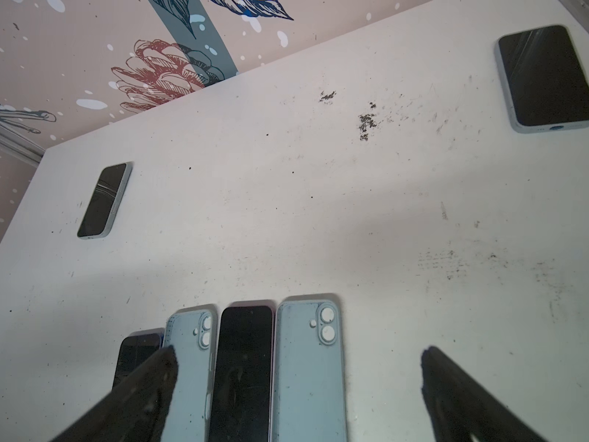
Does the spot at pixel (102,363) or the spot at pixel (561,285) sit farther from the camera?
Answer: The spot at pixel (102,363).
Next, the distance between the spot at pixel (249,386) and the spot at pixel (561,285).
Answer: About 31.8 centimeters.
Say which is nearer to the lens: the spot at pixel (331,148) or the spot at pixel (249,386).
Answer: The spot at pixel (249,386).
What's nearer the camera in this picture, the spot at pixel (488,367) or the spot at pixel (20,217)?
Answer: The spot at pixel (488,367).
